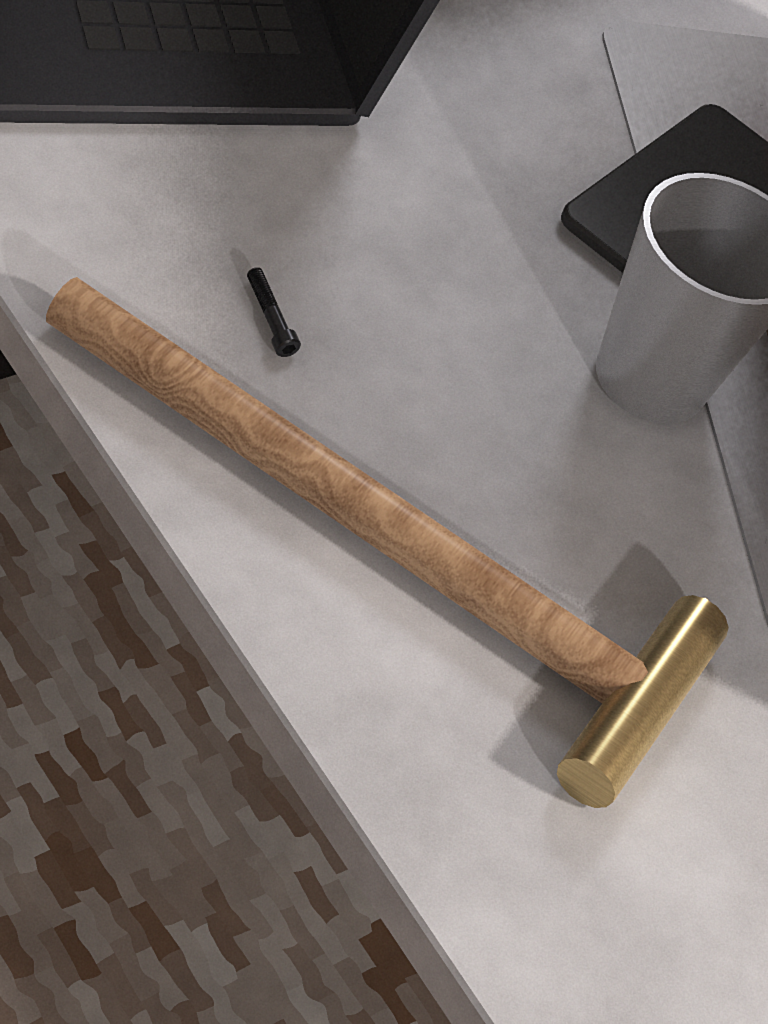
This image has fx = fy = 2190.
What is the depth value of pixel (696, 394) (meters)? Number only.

1.031

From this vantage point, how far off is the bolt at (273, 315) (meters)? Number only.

1.016

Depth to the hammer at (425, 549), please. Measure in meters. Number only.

0.939

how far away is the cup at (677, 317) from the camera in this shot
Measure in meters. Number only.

0.984

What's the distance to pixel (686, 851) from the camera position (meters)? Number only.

0.908

